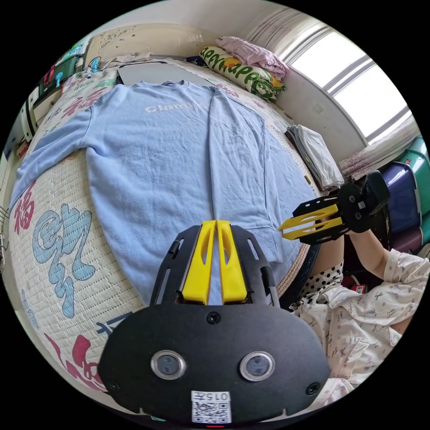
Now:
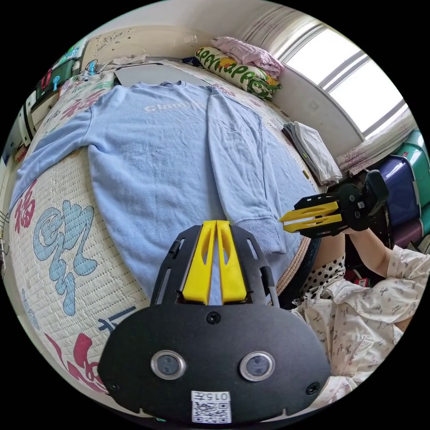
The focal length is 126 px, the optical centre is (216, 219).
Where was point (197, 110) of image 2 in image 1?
[199, 112]
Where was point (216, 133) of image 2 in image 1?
[217, 136]
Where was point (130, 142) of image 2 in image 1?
[128, 145]
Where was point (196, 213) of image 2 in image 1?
[194, 222]
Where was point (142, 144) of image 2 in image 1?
[141, 147]
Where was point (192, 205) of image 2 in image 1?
[190, 214]
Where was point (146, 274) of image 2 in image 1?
[143, 282]
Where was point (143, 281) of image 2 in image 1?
[140, 288]
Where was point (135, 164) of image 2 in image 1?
[133, 168]
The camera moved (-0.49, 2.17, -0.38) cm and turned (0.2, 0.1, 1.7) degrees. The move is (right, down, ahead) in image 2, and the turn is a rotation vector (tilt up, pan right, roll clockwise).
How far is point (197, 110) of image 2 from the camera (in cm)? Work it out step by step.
Same point in image 1: (199, 112)
Lens distortion: too large to triangulate
Depth by eye ≈ 42.9 cm
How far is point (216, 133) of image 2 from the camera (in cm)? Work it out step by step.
Same point in image 1: (217, 136)
Lens distortion: too large to triangulate
Depth by eye ≈ 39.5 cm
